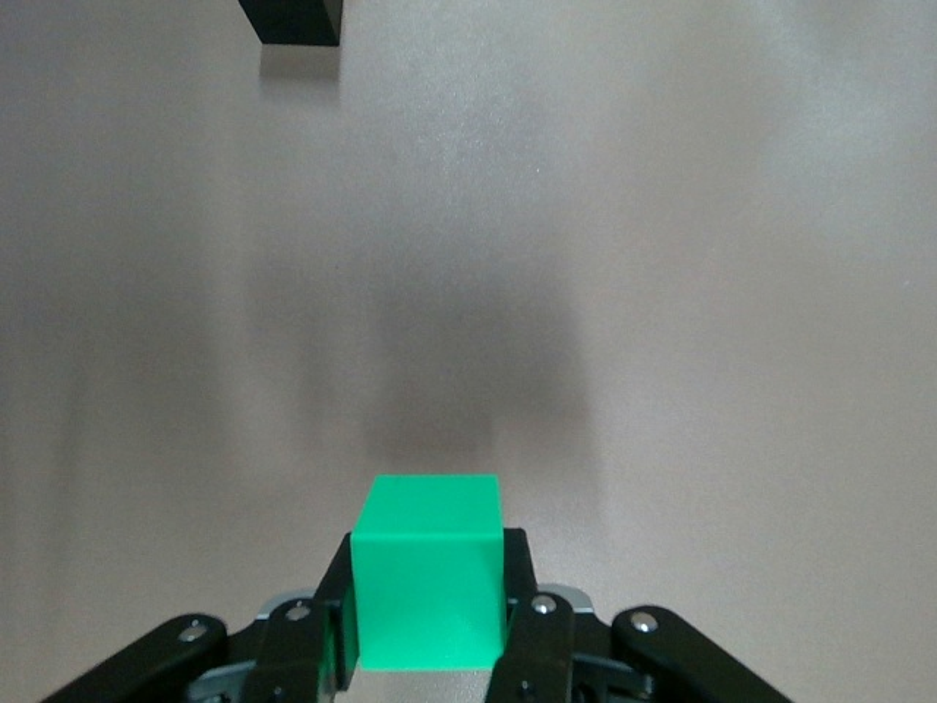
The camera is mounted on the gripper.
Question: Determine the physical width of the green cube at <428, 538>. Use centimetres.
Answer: Approx. 3.3 cm

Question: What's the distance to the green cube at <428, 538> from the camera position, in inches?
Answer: Approx. 4.9 in

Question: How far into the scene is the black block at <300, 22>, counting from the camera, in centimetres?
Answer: Approx. 23.1 cm

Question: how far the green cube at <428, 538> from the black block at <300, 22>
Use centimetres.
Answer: Approx. 21.5 cm

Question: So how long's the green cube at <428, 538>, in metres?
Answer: Approx. 0.047 m

